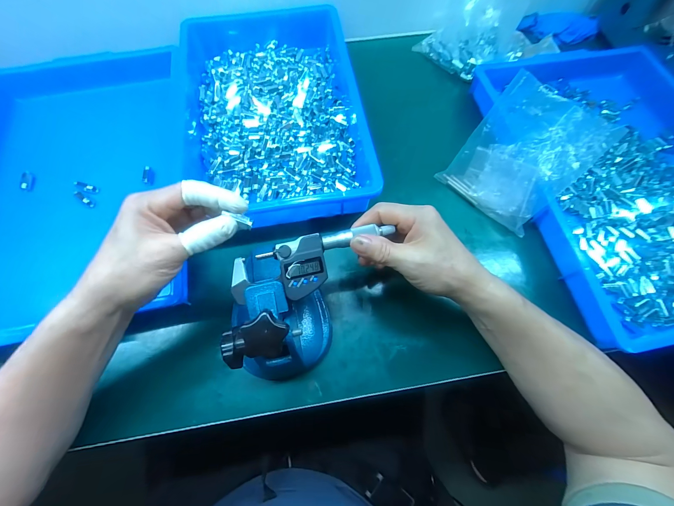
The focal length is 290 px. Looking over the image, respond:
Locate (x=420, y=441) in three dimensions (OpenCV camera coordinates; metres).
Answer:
(0.150, 0.336, 0.518)

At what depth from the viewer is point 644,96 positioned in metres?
0.45

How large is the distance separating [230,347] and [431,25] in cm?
60.2

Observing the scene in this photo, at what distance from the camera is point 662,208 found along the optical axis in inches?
14.48

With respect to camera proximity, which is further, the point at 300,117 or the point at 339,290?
the point at 300,117

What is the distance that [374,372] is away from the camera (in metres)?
0.32

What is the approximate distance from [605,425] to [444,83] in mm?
522

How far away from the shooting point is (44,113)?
0.46 metres

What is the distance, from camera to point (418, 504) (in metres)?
0.46

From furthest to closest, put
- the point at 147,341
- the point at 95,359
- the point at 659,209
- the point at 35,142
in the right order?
the point at 35,142 > the point at 659,209 > the point at 147,341 > the point at 95,359

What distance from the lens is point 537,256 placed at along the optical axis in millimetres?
392

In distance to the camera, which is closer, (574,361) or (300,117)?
(574,361)

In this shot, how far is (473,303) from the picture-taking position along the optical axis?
271mm

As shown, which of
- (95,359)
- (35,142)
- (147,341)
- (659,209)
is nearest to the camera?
(95,359)

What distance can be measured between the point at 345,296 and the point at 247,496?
0.33 m

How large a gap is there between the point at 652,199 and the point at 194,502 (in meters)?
0.79

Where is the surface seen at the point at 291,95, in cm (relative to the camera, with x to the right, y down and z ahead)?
(-6.7, -23.2, 42.7)

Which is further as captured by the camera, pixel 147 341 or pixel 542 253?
pixel 542 253

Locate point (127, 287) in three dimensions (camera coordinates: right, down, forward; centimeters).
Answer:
(-16.2, 2.7, 22.4)

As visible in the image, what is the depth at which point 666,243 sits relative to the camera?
14.57 inches

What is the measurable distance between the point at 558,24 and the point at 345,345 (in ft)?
2.21

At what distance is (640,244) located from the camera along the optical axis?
1.214 ft

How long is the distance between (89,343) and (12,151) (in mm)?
418
